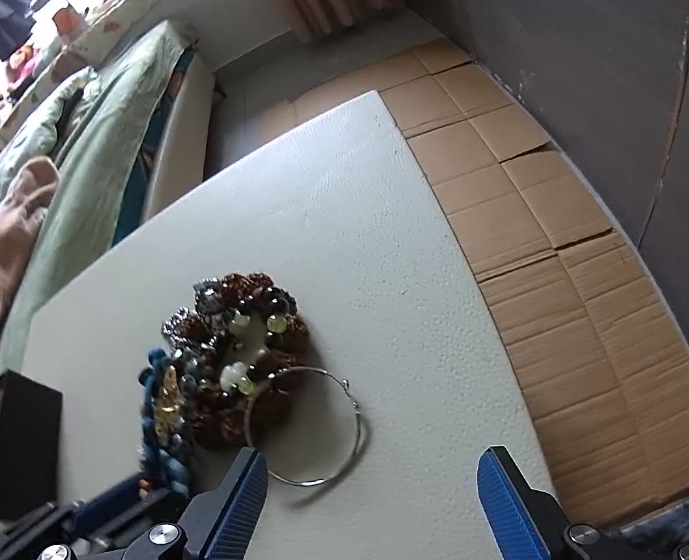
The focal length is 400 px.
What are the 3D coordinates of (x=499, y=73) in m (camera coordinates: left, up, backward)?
(-0.374, 0.543, -0.872)

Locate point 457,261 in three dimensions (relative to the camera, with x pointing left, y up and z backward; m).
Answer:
(-0.050, 0.009, -0.173)

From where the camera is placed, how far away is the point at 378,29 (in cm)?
134.5

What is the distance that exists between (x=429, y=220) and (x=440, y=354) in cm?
6.9

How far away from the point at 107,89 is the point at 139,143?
0.300 metres

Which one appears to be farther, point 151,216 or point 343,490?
point 151,216

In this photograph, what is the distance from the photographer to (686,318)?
0.442 m

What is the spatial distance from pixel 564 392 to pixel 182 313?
1.689 ft

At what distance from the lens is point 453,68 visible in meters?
1.022

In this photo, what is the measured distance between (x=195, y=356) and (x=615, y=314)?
0.599m

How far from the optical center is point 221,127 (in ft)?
4.483

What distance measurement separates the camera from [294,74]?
136.6 centimetres

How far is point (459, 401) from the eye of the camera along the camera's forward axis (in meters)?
0.141

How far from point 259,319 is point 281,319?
0.071 ft

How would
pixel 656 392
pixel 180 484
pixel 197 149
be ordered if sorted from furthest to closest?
pixel 197 149 → pixel 656 392 → pixel 180 484

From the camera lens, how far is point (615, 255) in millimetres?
572

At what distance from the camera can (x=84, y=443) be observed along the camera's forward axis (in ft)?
0.749

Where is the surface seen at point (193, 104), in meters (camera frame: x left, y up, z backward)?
(0.477, 0.573, -1.130)

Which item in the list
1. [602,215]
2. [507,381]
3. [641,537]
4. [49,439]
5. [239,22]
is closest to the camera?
[507,381]

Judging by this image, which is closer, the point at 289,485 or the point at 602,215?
the point at 289,485

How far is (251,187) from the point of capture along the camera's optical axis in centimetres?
27.5

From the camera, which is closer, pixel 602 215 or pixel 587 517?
pixel 587 517

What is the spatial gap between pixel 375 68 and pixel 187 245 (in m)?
1.135
